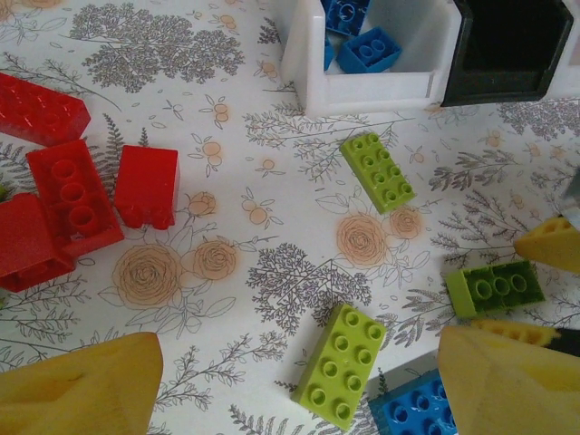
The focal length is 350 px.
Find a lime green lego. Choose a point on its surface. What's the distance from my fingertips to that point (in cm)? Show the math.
Where the fingertips would meet: pixel (299, 347), depth: about 9.4 cm
Lime green lego: pixel (335, 376), depth: about 19.9 cm
Forward = object depth - fingertip depth = 19.9 - 9.4 = 10.5 cm
Right of the fingertips: about 2.2 cm
Down from the fingertips: about 5.5 cm
Distance = sqrt(forward^2 + right^2 + down^2) = sqrt(10.5^2 + 2.2^2 + 5.5^2) = 12.1 cm
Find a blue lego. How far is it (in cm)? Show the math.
Position in the image: (373, 52)
Edges: (341, 67), (394, 41)
Size in the image = sqrt((394 - 341)^2 + (67 - 41)^2) = 59 px
True size: about 5.5 cm
Distance = focal length * true size / size in the image = 350 * 5.5 / 59 = 32.6 cm
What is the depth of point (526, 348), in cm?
7.6
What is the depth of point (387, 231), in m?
0.269
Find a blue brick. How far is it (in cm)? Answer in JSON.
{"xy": [345, 14], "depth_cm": 30.5}
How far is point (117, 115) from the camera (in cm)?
25.0
